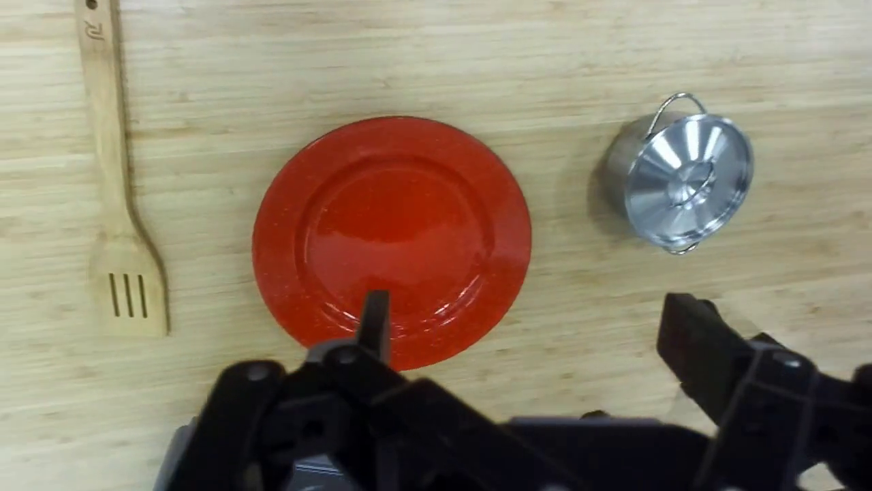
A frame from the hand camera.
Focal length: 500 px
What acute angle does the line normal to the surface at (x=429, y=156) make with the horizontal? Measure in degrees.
69
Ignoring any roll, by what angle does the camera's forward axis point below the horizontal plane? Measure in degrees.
63
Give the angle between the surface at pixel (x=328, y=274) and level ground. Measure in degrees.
3
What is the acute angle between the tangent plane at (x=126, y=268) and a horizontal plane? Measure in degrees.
7
